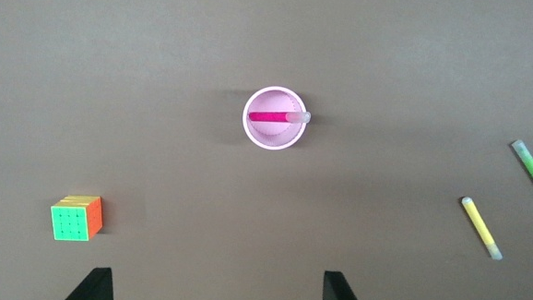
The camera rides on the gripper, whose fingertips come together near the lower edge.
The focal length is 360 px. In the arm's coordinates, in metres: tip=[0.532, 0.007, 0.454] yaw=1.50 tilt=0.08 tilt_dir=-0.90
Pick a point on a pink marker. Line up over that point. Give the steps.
Pink marker: at (273, 117)
Where the gripper would land: (250, 152)
Offset right in the picture ≈ 0.038 m
Offset up in the picture ≈ 0.063 m
Picture right, in the arm's axes = (cos(yaw), sin(yaw)) = (cos(1.50), sin(1.50)) = (0.071, 0.997)
Picture up, in the arm's axes = (-sin(yaw), cos(yaw)) = (-0.997, 0.071)
Move = offset right * picture right + offset up * picture up = 0.038 * (0.071, 0.997) + 0.063 * (-0.997, 0.071) = (-0.060, 0.042) m
Target = tip + move = (0.532, 0.007) + (-0.060, 0.042) = (0.472, 0.049) m
Distance to move = sqrt((-0.060)^2 + 0.042^2) = 0.073 m
Lined up before moving (within 0.02 m)? 0.073 >= 0.02, so no
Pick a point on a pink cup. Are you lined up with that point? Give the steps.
Pink cup: at (284, 138)
Where the gripper would land: (250, 152)
Offset right in the picture ≈ 0.054 m
Offset up in the picture ≈ 0.030 m
Picture right, in the arm's axes = (cos(yaw), sin(yaw)) = (cos(1.50), sin(1.50)) = (0.071, 0.997)
Picture up, in the arm's axes = (-sin(yaw), cos(yaw)) = (-0.997, 0.071)
Move = offset right * picture right + offset up * picture up = 0.054 * (0.071, 0.997) + 0.030 * (-0.997, 0.071) = (-0.026, 0.056) m
Target = tip + move = (0.532, 0.007) + (-0.026, 0.056) = (0.506, 0.063) m
Distance to move = sqrt((-0.026)^2 + 0.056^2) = 0.062 m
Lined up (within 0.02 m)? 0.062 >= 0.02, so no
